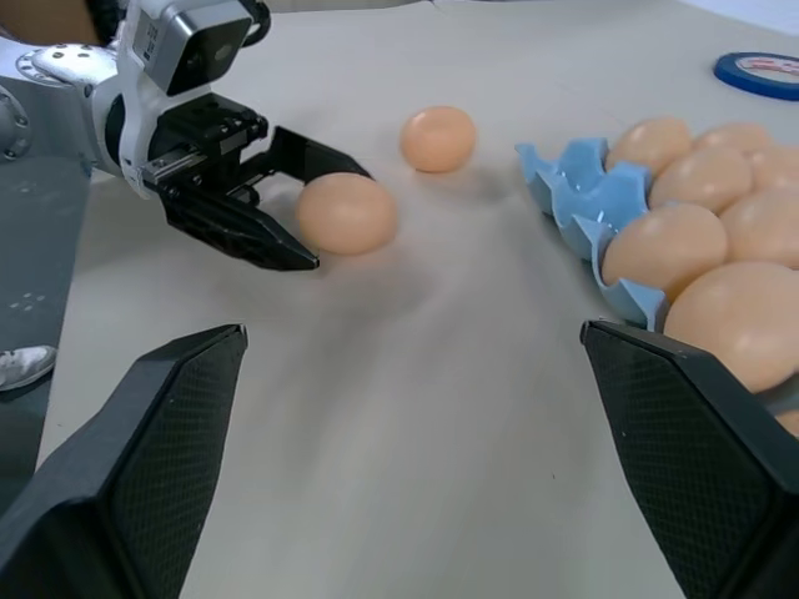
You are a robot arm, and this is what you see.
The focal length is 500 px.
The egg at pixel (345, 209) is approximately 5.1cm in width.
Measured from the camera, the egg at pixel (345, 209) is 24.3cm away.
